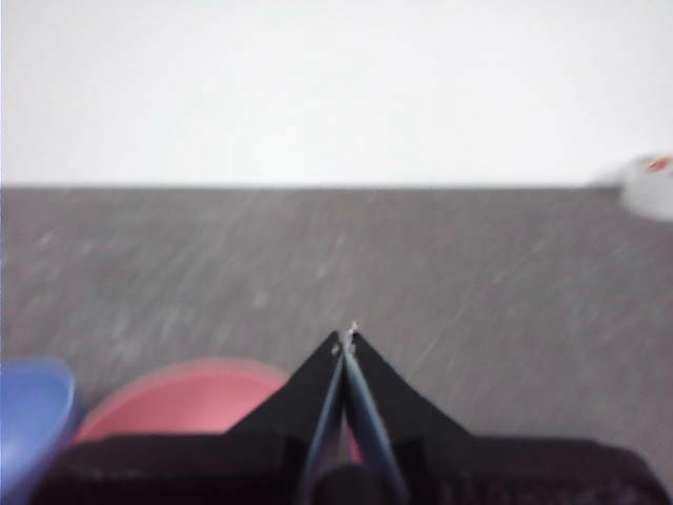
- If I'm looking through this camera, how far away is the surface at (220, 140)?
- 804 mm
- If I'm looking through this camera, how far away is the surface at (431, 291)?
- 532 mm
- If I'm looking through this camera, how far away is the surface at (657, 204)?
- 668 mm
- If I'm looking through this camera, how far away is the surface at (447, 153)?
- 787 mm
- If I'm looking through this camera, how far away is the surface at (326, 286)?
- 548 mm
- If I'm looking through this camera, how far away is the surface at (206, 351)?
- 460 mm
